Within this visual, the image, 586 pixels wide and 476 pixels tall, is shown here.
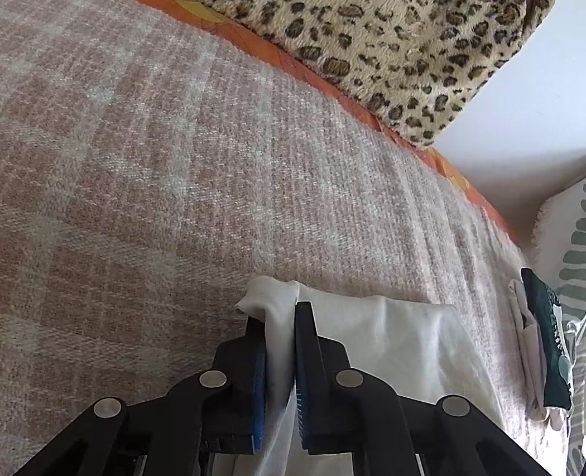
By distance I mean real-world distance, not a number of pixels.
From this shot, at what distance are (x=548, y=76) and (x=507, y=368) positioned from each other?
46.8 centimetres

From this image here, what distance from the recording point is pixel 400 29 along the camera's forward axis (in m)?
0.288

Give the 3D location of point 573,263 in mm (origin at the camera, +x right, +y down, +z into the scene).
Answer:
(686, 70, 630)

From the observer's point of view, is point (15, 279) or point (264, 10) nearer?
point (15, 279)

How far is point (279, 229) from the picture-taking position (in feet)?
0.580

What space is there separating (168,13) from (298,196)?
0.169 meters

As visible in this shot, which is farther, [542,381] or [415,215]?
[542,381]

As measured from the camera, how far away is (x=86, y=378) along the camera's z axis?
0.091 m

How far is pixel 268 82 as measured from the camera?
0.764 ft

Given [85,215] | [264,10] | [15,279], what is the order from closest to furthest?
[15,279], [85,215], [264,10]

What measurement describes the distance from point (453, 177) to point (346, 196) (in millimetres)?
323

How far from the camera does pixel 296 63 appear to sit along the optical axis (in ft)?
0.940

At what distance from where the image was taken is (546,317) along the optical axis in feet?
1.265

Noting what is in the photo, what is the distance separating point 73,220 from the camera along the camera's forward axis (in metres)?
0.109

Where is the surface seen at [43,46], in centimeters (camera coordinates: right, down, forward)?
(-13.0, -9.9, 12.2)

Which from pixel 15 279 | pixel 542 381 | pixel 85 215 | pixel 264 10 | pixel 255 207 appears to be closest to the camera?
pixel 15 279

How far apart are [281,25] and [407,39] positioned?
0.449 ft

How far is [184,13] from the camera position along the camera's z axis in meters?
0.217

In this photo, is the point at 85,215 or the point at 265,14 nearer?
the point at 85,215

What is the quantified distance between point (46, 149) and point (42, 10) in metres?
0.111

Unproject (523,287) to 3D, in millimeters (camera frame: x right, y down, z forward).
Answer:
(331, 74, 408)

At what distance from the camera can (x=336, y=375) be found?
0.079 m

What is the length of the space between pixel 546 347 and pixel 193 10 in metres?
0.536
